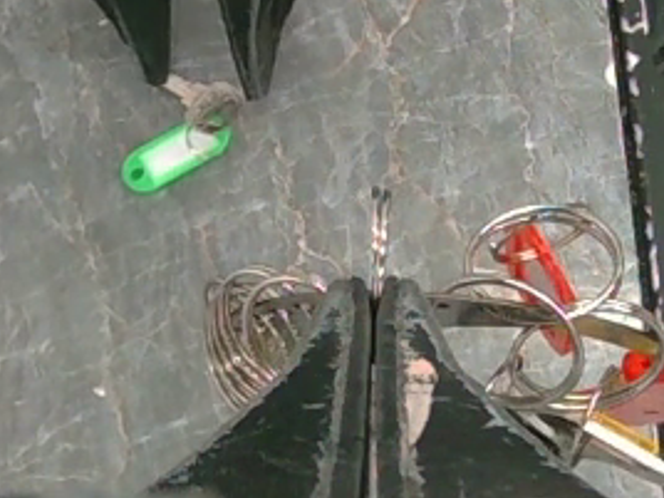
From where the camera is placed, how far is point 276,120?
454 millimetres

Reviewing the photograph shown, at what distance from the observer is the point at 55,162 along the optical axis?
0.466m

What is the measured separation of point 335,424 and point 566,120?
352 millimetres

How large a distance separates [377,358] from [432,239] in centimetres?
30.7

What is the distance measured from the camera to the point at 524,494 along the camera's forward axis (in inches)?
3.17

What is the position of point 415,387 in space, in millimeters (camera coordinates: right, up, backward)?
(8, -14, -107)

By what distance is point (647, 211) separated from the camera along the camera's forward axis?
41.2 cm

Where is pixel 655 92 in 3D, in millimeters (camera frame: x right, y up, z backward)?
(132, 63, -426)

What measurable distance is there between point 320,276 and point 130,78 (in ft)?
0.423

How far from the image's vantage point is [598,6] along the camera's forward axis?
44.3cm

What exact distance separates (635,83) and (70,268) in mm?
244

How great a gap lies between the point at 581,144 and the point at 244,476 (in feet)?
1.185

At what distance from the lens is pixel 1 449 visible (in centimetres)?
43.0

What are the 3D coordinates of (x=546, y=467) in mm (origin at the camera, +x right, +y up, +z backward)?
(17, -17, -87)

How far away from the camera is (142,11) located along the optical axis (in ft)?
1.327

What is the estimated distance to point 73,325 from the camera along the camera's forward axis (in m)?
0.441

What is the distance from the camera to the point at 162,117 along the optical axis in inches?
18.26

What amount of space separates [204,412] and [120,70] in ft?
0.519
